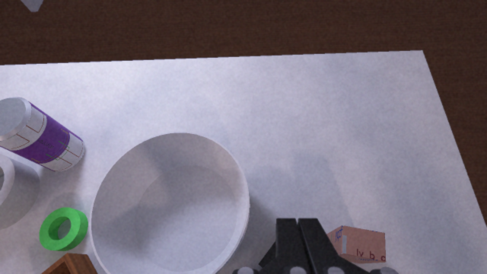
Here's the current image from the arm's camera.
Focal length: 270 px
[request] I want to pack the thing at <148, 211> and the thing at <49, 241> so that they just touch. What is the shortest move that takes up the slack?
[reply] 6.0 cm
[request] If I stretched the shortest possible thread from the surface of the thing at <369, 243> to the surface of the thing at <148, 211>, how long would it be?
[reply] 10.2 cm
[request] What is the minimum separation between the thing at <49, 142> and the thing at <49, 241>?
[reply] 6.6 cm
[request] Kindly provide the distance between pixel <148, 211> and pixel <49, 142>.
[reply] 16.8 cm
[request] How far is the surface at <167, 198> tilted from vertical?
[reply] 90°
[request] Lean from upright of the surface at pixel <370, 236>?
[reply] 90°
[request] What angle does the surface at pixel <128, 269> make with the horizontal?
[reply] 77°
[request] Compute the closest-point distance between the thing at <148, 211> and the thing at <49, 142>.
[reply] 11.0 cm
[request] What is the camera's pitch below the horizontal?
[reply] 63°
